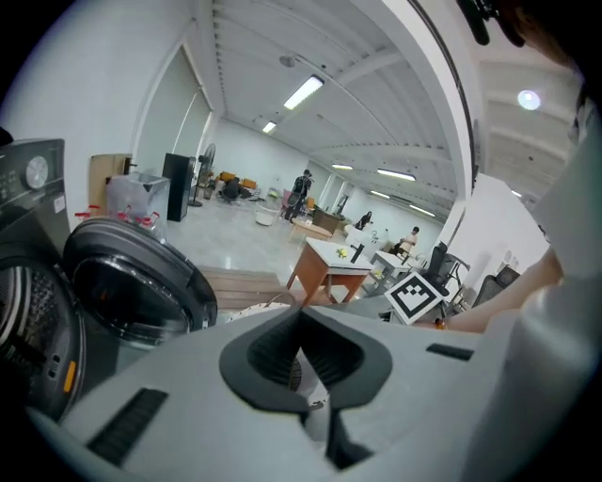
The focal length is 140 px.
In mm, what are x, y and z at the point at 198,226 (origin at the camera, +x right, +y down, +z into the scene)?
(-1746, -193, 2135)

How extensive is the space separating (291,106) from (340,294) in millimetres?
3355

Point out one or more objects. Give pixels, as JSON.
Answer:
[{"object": "washing machine door", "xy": [131, 292]}]

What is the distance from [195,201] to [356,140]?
4.33 m

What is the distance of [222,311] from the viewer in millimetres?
943

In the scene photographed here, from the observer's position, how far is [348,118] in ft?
7.63

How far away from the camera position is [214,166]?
4513 millimetres

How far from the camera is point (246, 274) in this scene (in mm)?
1479

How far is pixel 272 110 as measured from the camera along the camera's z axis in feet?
9.82

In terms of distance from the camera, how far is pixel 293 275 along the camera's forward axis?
4.549 ft

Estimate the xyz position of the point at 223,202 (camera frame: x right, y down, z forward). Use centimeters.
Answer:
(-222.7, -101.6, 379.7)

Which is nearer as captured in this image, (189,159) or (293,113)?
(189,159)

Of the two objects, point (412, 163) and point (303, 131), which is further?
point (303, 131)

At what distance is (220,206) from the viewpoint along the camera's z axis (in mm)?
3444

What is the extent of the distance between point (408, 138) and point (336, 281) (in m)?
2.97

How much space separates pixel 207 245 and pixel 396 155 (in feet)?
14.38

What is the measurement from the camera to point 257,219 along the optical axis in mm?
3421
